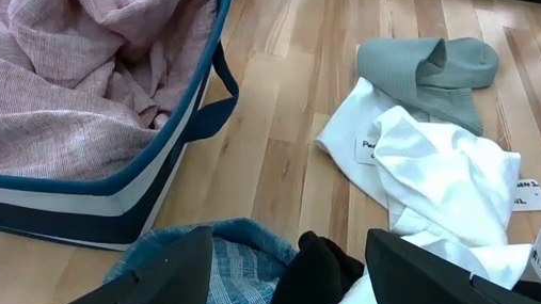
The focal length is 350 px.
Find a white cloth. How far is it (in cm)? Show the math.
Location: (442, 177)
Edge pixels: (324, 129), (508, 218)
Apparent span = √((508 - 324)² + (218 - 129)²) = 204 px
True span ≈ 19.2 cm
Depth = focal length · true span / apparent span = 350 · 19.2 / 204 = 32.9 cm
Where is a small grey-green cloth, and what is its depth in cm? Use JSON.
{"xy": [428, 69], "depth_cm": 41.5}
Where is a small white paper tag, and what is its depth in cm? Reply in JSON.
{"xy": [529, 196], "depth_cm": 35.2}
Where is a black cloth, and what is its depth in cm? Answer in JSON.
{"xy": [323, 272], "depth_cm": 18.8}
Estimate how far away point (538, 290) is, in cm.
24.9
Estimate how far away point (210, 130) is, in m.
0.263
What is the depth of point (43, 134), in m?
0.207
